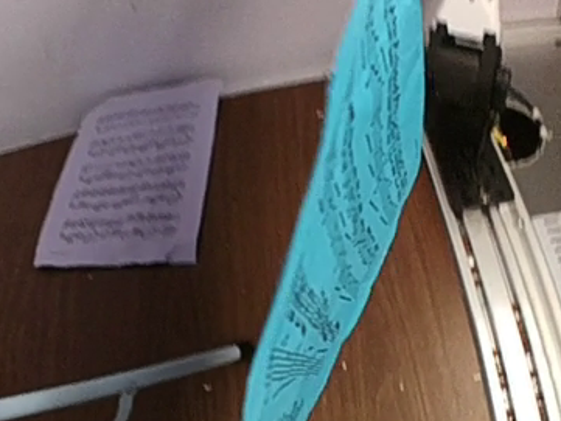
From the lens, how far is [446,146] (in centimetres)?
55.8

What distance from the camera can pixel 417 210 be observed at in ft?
1.746

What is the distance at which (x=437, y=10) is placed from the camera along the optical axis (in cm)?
45.6

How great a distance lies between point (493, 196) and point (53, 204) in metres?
0.526

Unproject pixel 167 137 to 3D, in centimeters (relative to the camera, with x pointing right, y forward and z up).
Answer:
(-14.6, 66.2, 9.5)

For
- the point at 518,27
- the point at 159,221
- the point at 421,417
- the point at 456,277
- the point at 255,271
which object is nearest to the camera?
the point at 421,417

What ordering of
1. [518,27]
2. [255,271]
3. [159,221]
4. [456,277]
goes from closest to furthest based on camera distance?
1. [456,277]
2. [255,271]
3. [159,221]
4. [518,27]

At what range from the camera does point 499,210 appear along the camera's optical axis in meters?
0.509

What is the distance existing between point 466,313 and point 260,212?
0.792ft

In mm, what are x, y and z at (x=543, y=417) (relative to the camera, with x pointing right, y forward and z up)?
(228, 387, -172)

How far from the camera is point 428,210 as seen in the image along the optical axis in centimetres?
53.0

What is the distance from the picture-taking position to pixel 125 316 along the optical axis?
519 mm

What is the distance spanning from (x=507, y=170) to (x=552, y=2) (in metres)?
0.318

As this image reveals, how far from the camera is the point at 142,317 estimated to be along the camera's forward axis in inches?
20.28

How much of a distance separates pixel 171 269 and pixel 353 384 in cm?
22.7

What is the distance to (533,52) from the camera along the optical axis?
0.639 m

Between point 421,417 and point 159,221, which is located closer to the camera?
point 421,417

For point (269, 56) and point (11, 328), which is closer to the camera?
point (11, 328)

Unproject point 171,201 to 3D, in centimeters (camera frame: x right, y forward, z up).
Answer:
(-12.6, 59.7, 1.1)

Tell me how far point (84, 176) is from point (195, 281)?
0.785ft

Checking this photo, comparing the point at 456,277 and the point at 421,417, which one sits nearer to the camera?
the point at 421,417

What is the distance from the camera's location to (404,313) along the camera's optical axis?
47.0 cm

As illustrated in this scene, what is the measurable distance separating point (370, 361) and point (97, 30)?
542 millimetres
